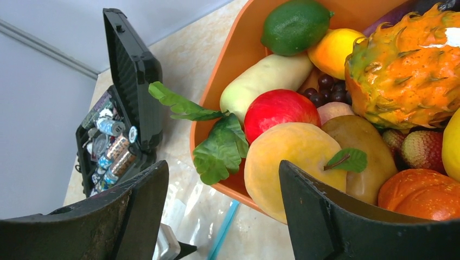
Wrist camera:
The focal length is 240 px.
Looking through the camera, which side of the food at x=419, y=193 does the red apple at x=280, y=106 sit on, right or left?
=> left
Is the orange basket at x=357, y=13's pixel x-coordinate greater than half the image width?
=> yes
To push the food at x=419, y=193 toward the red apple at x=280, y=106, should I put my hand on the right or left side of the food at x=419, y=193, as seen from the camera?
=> right
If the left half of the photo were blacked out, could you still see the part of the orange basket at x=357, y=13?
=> yes
